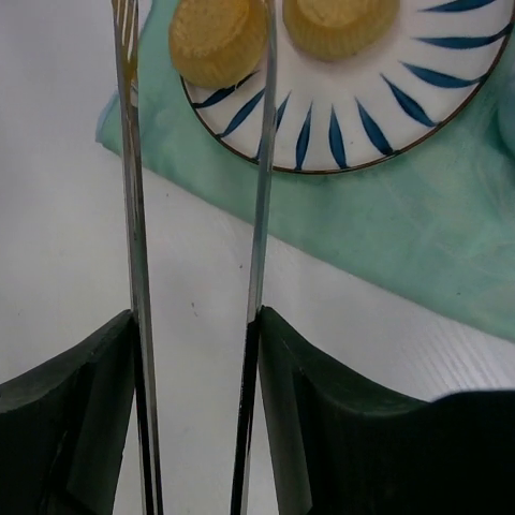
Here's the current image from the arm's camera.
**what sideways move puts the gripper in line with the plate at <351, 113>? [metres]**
0.090 m to the right

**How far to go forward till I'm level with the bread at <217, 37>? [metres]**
0.181 m

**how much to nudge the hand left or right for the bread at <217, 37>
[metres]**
0.008 m to the right

